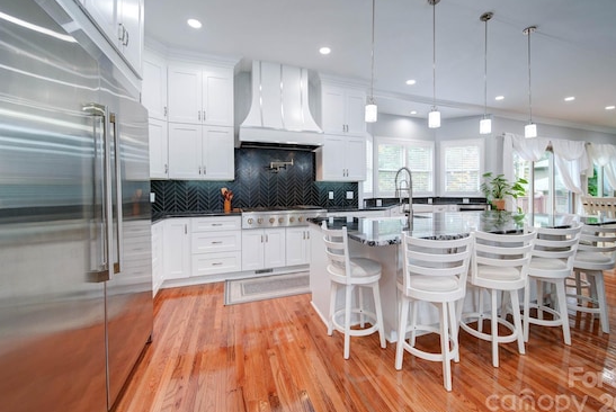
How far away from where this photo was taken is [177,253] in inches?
130

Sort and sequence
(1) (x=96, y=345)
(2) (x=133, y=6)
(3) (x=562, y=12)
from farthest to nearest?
1. (3) (x=562, y=12)
2. (2) (x=133, y=6)
3. (1) (x=96, y=345)

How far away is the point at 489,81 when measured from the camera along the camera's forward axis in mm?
3919

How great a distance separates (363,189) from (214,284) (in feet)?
8.88

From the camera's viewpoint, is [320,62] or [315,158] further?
[315,158]

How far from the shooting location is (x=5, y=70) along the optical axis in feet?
2.64

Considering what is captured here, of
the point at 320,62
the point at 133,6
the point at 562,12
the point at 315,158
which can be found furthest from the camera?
the point at 315,158

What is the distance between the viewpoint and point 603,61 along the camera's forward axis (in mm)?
3219

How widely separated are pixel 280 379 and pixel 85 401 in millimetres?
948

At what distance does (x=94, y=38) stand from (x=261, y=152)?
2.71m

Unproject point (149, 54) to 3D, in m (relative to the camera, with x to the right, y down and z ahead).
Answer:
(-1.78, -1.73, 3.05)

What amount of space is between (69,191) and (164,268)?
2.37 m

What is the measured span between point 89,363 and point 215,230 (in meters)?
2.20

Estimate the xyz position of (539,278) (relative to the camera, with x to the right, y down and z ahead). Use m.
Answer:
(1.78, 0.55, 1.96)

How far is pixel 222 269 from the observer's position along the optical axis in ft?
11.4

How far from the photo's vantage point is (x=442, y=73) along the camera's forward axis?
12.1 feet

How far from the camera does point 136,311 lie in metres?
1.83

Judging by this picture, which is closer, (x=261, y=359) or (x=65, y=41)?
(x=65, y=41)

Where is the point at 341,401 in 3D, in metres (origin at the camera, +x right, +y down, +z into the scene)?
(0.20, 1.07, 1.53)

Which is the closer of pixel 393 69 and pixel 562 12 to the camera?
pixel 562 12

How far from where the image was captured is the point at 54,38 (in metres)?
0.99

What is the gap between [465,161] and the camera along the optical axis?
5546 mm

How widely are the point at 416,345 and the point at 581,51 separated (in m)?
4.05
